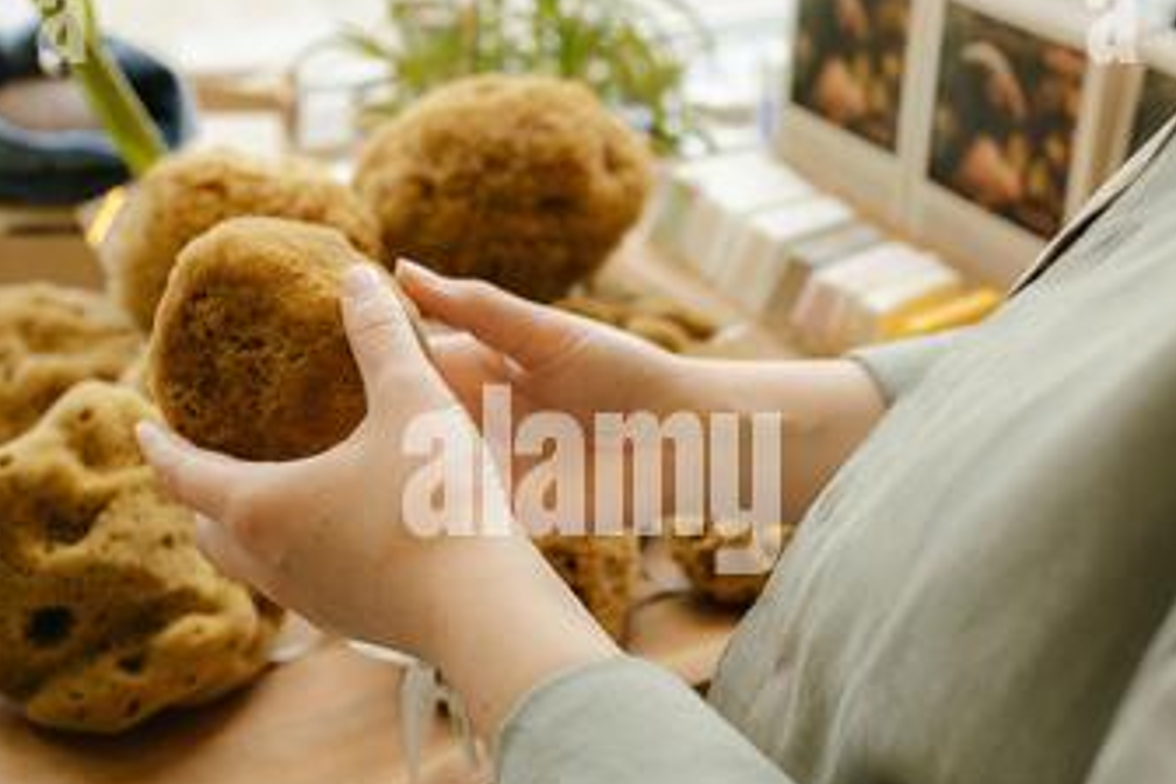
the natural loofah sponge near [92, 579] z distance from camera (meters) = 0.857
